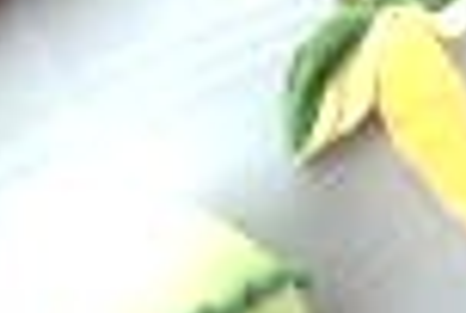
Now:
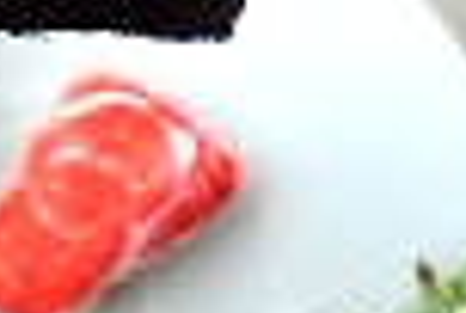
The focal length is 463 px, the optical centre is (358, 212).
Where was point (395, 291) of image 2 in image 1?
[311, 6]
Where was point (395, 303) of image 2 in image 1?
[312, 19]
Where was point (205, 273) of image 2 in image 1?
out of view
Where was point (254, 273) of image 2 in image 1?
out of view
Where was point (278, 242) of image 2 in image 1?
out of view
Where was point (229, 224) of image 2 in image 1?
out of view
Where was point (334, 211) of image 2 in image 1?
out of view
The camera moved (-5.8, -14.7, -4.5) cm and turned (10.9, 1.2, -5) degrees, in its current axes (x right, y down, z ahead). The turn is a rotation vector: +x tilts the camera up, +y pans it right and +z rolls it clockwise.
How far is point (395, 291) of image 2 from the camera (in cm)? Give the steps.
Match in image 1: (311, 6)
Lens distortion: too large to triangulate
Estimated depth: about 36.4 cm
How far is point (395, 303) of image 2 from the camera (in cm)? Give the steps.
Match in image 1: (312, 19)
Lens distortion: too large to triangulate
Estimated depth: about 36.2 cm
